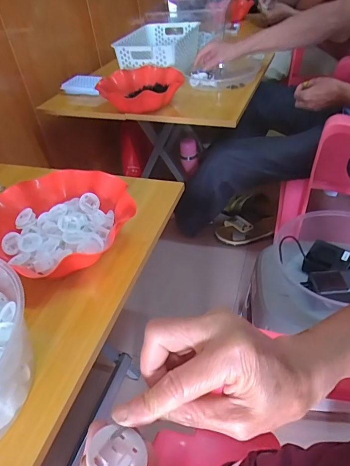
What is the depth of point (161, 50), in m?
1.02
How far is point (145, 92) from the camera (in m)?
0.85
